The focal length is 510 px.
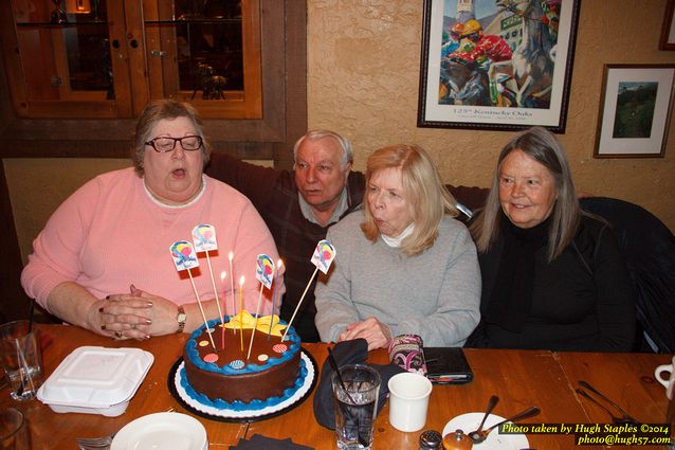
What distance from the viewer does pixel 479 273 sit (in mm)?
2004

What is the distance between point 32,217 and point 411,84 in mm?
2540

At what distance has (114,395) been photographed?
1308 millimetres

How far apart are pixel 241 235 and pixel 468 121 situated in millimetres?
1511

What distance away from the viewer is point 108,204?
2.06 metres

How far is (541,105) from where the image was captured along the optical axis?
280cm

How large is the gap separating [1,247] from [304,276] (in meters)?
2.12

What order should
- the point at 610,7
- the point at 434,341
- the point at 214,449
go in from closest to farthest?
the point at 214,449, the point at 434,341, the point at 610,7

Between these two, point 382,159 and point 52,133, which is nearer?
point 382,159

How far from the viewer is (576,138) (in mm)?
2863

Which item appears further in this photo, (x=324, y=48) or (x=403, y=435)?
(x=324, y=48)

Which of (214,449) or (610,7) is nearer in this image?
(214,449)

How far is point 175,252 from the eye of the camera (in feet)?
5.03

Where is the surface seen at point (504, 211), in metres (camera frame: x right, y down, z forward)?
(0.68, -0.06, 2.09)

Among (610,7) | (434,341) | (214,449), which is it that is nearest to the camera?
(214,449)

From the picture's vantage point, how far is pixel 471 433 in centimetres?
125

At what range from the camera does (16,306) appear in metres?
3.45

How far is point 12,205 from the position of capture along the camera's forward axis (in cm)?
330

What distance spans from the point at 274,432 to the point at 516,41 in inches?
93.4

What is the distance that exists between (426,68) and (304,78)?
68 cm

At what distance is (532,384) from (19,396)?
56.2 inches

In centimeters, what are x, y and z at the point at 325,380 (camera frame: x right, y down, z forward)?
(-3, 42, 139)

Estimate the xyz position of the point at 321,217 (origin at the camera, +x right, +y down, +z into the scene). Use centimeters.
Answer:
(-8, -4, 256)
